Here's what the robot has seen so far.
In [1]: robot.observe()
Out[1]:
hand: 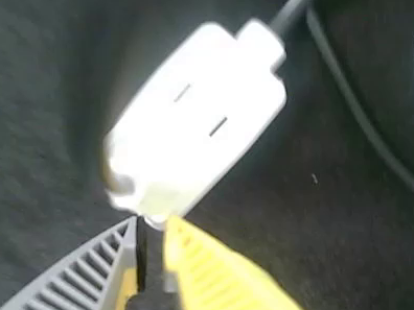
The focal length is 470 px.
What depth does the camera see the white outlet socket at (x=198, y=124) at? About 11.8 centimetres
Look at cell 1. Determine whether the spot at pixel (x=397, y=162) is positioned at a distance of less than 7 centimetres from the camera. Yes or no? No
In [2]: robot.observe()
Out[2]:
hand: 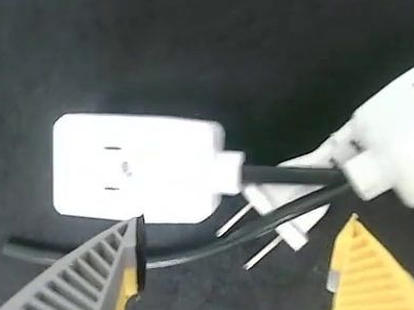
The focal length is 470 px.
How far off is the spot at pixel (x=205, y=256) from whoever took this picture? About 15.9 centimetres
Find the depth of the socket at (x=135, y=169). About 14.1 centimetres
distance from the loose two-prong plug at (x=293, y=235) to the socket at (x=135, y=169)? About 5.1 centimetres
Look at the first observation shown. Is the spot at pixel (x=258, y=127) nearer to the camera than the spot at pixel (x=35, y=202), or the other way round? The spot at pixel (x=258, y=127)
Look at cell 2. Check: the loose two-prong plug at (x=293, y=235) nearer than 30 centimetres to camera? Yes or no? Yes
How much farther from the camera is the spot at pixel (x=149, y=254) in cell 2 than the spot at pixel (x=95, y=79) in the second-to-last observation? 2.8 centimetres
